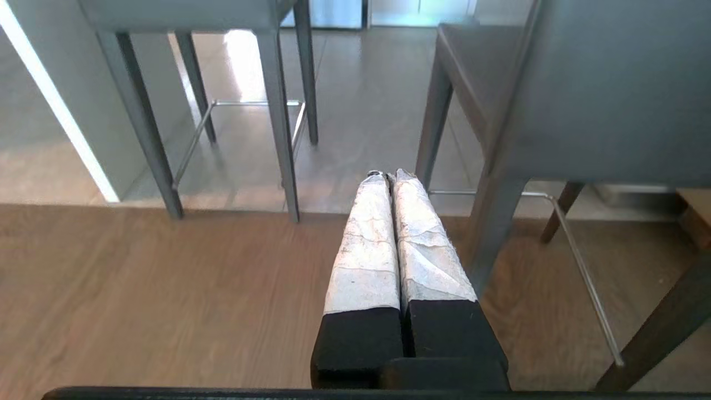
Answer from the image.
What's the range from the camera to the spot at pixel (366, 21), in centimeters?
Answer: 245.8 cm
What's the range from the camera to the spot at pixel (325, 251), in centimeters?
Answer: 102.8 cm
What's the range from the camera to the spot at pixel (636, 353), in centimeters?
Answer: 64.6 cm
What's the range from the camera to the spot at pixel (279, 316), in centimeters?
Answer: 87.6 cm
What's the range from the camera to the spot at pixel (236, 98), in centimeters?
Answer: 170.2 cm
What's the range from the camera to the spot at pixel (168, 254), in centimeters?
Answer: 100.6 cm
